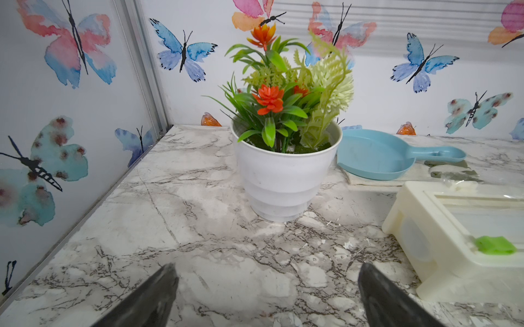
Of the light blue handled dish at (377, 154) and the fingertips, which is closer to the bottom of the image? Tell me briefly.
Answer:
The fingertips are nearer the bottom of the image than the light blue handled dish at (377, 154).
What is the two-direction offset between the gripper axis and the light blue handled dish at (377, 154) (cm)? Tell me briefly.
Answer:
Move the gripper 23.0 cm right and 6.0 cm down.
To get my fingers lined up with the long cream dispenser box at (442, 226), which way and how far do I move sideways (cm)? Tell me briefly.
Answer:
16.0 cm right, more or less.
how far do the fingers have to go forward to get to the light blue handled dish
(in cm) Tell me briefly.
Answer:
That'd be 28.2 cm.
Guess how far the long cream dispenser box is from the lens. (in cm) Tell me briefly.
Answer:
16.5 cm from the camera.
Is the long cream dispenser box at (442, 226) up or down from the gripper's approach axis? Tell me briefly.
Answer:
Shift down.
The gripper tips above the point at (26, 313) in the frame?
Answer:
Yes.
